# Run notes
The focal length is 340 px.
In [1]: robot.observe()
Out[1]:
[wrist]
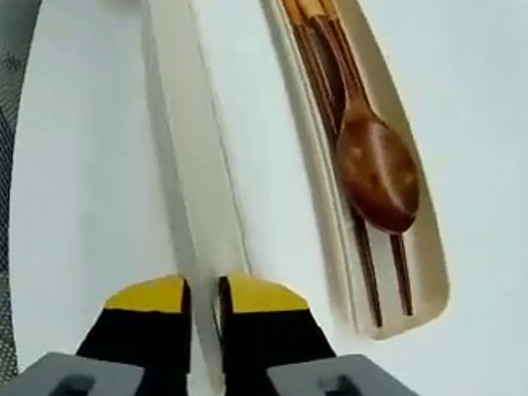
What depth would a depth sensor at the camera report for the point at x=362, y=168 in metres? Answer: 0.157 m
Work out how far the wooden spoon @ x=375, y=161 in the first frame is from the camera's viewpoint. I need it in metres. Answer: 0.158 m
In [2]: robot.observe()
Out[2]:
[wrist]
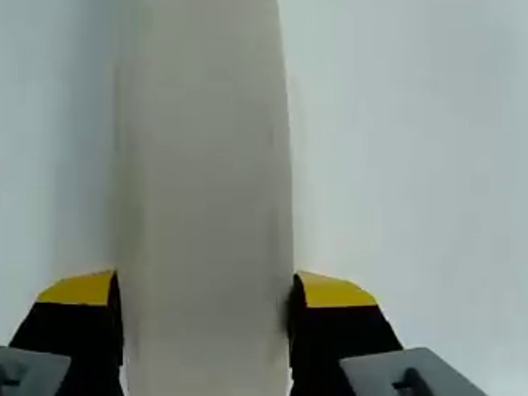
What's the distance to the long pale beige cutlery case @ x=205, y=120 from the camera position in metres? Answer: 0.103 m
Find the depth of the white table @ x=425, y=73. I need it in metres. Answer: 0.153 m
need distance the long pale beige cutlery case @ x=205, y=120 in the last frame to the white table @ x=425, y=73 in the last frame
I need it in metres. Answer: 0.119 m
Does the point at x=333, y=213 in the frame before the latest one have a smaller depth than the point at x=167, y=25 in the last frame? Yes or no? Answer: no
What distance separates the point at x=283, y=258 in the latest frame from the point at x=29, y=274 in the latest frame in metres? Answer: 0.105 m
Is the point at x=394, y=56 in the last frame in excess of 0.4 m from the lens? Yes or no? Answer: no
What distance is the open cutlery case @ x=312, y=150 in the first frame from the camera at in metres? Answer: 0.175 m
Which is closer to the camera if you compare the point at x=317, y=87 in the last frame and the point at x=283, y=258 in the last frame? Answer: the point at x=283, y=258 in the last frame
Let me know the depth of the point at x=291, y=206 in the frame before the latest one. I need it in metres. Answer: 0.171 m
